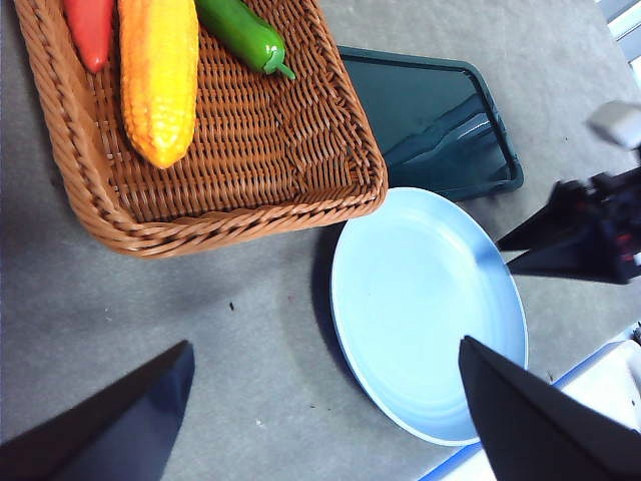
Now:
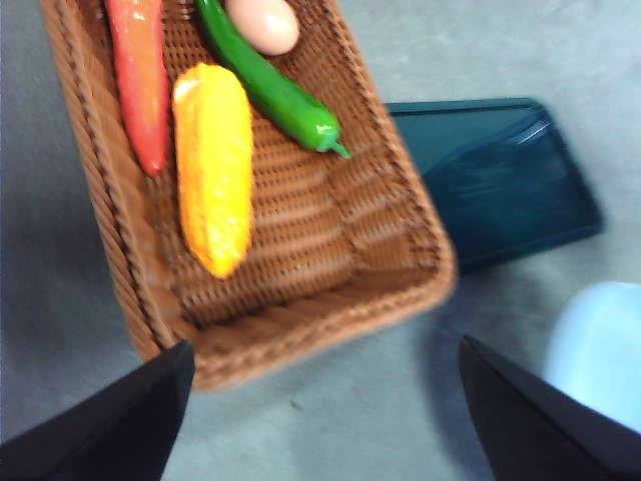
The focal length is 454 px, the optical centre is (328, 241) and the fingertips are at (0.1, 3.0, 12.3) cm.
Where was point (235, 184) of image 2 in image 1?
[180, 77]
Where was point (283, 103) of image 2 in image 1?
[231, 19]
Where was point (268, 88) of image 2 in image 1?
[216, 3]
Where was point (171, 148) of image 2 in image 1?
[114, 48]
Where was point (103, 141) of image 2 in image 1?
[47, 16]
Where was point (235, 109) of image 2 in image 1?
[182, 10]
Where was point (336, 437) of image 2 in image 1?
[267, 336]
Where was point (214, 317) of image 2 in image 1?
[154, 215]
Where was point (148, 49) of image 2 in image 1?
out of view
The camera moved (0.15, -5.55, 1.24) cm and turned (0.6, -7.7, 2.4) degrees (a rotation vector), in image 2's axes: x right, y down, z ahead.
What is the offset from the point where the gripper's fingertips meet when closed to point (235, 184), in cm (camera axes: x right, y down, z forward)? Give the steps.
Same point in image 1: (180, 77)
Lens distortion: small
Without the rotation = (180, 77) rotated by (-0.6, 7.7, -2.4) degrees = (239, 93)
Shift in y = 93 - 184 = -91 px
Pixels from centre = 93 - 241 = -148 px
Depth = (focal length * move down - pixels from centre * move ahead) / shift = (454 * (-5.55) - (-148) * 1.24) / (-91) = (-2519.7 - (-183.52)) / (-91) = -2336.18 / (-91) = 25.7 cm
Right of the camera = (x - centre x) * depth / focal length = (235 - 328) * 25.7 / 454 = -5.3 cm
Down from the camera = (y - centre y) * depth / focal length = (184 - 241) * 25.7 / 454 = -3.2 cm
From the fingertips = (right, down, depth) - fingertips = (-5.3, -3.2, 25.7) - (0.1, 3.0, 12.3) = (-5.4, -6.2, 13.4) cm
If I closed now, would that point be between the fingertips? no
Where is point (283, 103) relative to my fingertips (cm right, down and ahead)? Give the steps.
Same point in image 1: (231, 19)
Lens distortion: small
Without the rotation = (231, 19) rotated by (-0.6, 7.7, -2.4) degrees = (285, 32)
Shift in y = 32 - 103 = -71 px
Pixels from centre = 32 - 241 = -209 px
Depth = (focal length * move down - pixels from centre * move ahead) / shift = (454 * (-5.55) - (-209) * 1.24) / (-71) = (-2519.7 - (-259.16)) / (-71) = -2260.54 / (-71) = 31.8 cm
Right of the camera = (x - centre x) * depth / focal length = (283 - 328) * 31.8 / 454 = -3.2 cm
Down from the camera = (y - centre y) * depth / focal length = (103 - 241) * 31.8 / 454 = -9.7 cm
From the fingertips = (right, down, depth) - fingertips = (-3.2, -9.7, 31.8) - (0.1, 3.0, 12.3) = (-3.3, -12.7, 19.5) cm
If I closed now, would that point be between the fingertips? no
